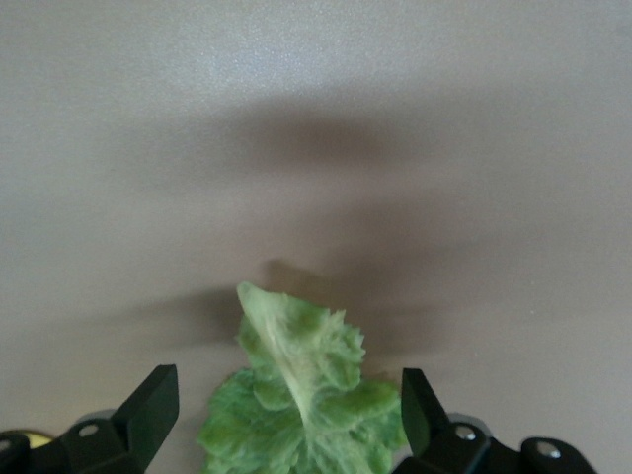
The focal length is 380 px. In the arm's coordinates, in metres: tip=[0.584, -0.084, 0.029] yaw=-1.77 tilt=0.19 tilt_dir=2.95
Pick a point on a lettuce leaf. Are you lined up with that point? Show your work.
Lettuce leaf: at (297, 414)
Going straight down, the gripper lands at: (293, 368)
Offset right in the picture ≈ 0.000 m
Offset up in the picture ≈ -0.042 m
Picture right, in the arm's axes = (cos(yaw), sin(yaw)) = (cos(-1.77), sin(-1.77)) = (-0.198, -0.980)
Picture up, in the arm's axes = (-sin(yaw), cos(yaw)) = (0.980, -0.198)
Move = offset right × picture right + offset up × picture up = 0.000 × (-0.198, -0.980) + (-0.042) × (0.980, -0.198) = (-0.041, 0.008) m
Goal = tip + move = (0.584, -0.084) + (-0.041, 0.008) = (0.543, -0.076) m
Length of the move = √((-0.041)² + 0.008²) = 0.042 m
Lined up (within 0.02 m)? 0.042 ≥ 0.02, so no
